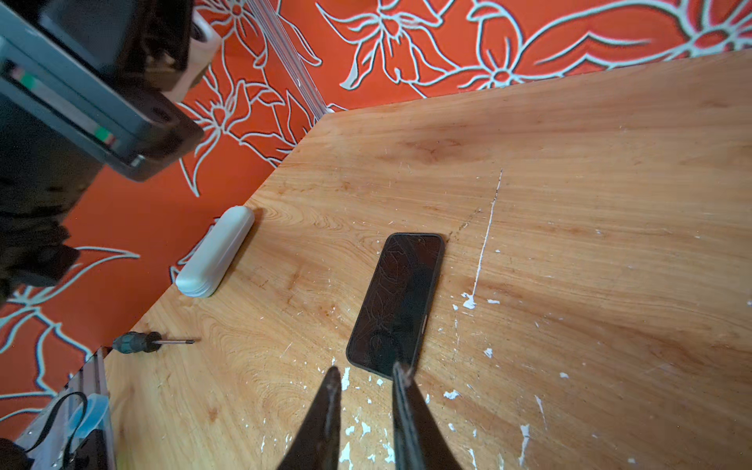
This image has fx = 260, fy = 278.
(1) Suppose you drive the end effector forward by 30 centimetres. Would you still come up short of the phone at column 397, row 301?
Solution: no
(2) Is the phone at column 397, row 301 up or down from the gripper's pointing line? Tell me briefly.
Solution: Move down.
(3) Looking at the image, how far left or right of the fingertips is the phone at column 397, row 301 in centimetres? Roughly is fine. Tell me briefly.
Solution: I'd say 3 centimetres right.
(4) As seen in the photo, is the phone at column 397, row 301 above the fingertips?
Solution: Yes.
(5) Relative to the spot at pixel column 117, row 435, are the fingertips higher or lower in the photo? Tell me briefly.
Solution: In the photo, the fingertips appear higher than the spot at pixel column 117, row 435.
